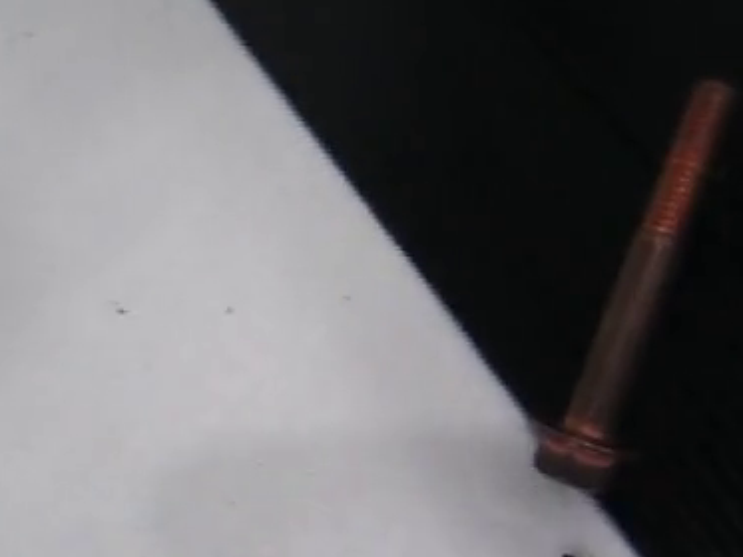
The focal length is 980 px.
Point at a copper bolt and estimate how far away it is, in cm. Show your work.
Position in the image: (640, 299)
Edges: (565, 483), (691, 92)
Span in the image = sqrt((691 - 565)**2 + (483 - 92)**2) = 411 px
Physical span ~ 8.2 cm
Depth = focal length * physical span / span in the image = 980 * 8.2 / 411 = 19.6 cm
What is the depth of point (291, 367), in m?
0.229
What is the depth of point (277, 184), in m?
0.237
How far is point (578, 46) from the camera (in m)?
0.209
